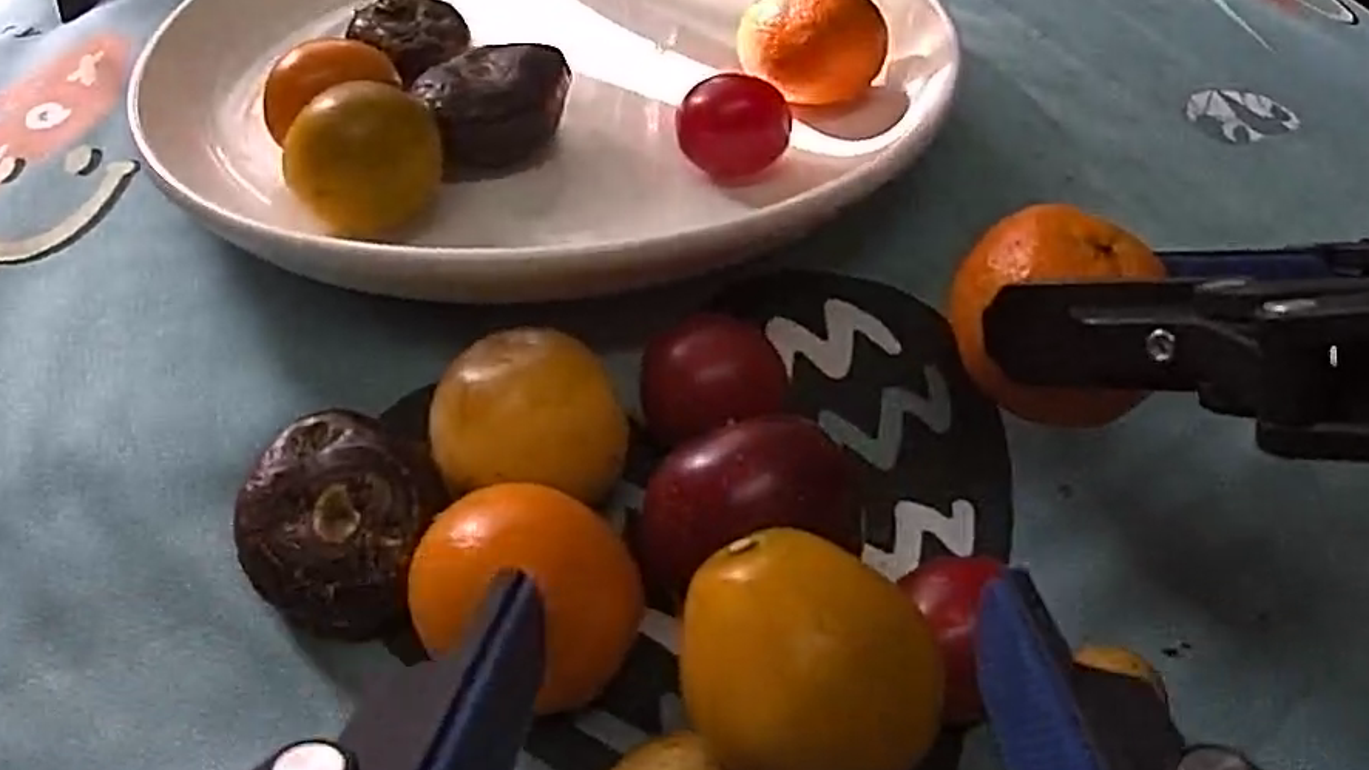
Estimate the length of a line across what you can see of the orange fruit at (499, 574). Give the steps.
True size ≈ 3.8 cm
Edges: (425, 534), (631, 646)
Size in the image = √((631 - 425)² + (646 - 534)²) = 234 px
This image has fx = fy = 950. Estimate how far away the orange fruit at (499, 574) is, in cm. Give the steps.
Distance from the camera = focal length · true size / size in the image = 950 · 3.8 / 234 = 15.4 cm
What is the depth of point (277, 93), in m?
0.228
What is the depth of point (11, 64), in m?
0.284
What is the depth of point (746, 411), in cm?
18.4
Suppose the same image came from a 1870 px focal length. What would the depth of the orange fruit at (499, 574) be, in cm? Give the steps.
Distance from the camera = focal length · true size / size in the image = 1870 · 3.8 / 234 = 30.4 cm
